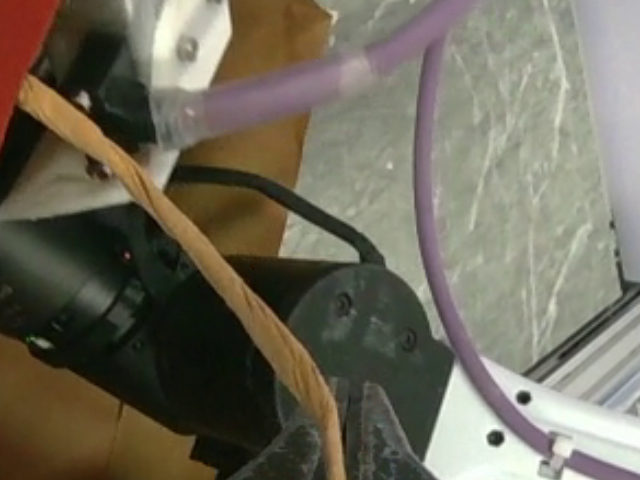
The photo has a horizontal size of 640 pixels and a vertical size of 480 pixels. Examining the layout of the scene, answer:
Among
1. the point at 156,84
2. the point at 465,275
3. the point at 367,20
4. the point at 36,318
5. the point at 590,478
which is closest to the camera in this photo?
the point at 156,84

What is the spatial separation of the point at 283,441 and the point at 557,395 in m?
0.212

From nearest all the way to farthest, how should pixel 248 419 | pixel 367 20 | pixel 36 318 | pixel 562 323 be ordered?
1. pixel 248 419
2. pixel 36 318
3. pixel 367 20
4. pixel 562 323

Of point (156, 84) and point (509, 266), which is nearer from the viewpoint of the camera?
point (156, 84)

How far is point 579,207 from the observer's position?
0.758 metres

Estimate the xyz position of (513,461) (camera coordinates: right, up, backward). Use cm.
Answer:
(6.8, -7.7, -29.2)

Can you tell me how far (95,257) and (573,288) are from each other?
59.3 centimetres

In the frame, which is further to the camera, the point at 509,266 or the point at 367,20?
the point at 509,266

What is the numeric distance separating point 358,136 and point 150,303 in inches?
14.05

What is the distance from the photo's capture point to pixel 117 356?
244 mm

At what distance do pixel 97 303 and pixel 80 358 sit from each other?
18 millimetres

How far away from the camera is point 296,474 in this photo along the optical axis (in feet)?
0.326

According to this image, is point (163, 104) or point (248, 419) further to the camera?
point (248, 419)

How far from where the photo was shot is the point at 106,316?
0.788ft

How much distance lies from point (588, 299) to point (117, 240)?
61.2 centimetres

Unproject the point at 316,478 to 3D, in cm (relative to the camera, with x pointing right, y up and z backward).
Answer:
(0.0, -2.8, -9.8)

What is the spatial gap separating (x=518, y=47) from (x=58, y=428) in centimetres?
50.0

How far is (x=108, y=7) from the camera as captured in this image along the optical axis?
0.570 ft

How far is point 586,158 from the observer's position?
761mm

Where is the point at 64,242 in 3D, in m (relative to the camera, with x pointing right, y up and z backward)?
(-0.066, -0.001, -0.230)

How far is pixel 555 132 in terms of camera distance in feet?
2.394

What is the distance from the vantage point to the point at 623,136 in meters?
0.804

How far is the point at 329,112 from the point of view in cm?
57.0
